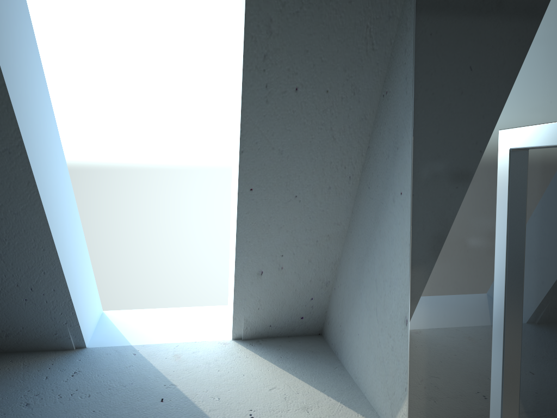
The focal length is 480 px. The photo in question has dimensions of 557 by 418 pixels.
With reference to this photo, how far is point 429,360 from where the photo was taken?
1216mm

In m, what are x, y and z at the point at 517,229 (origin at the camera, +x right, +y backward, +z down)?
(0.34, -0.69, 0.03)

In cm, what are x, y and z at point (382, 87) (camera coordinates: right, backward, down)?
(33, -151, -38)

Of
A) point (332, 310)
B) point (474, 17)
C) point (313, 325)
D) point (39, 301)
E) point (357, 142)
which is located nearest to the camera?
point (474, 17)

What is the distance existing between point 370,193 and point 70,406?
4.14 feet

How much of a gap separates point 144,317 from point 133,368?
0.55 metres

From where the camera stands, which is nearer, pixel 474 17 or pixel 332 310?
pixel 474 17

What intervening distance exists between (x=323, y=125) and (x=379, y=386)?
2.86 ft

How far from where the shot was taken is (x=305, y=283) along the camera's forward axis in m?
2.10

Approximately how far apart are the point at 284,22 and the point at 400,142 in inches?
18.4

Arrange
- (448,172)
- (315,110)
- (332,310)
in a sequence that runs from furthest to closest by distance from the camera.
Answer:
(332,310) > (315,110) > (448,172)

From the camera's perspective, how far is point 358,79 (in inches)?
58.3

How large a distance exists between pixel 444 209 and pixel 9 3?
133 centimetres

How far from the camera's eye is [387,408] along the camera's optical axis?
1.51 meters

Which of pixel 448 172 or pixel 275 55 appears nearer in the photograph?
pixel 448 172

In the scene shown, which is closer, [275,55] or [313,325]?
[275,55]

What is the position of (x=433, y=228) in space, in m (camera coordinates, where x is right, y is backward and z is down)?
(0.38, -1.18, 0.05)

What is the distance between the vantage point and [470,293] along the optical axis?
102cm

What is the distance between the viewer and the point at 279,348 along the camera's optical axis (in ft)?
7.20

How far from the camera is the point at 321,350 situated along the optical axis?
2160 mm

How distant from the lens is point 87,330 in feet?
7.33

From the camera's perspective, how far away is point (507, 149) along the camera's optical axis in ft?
2.25

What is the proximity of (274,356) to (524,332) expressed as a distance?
4.55 feet
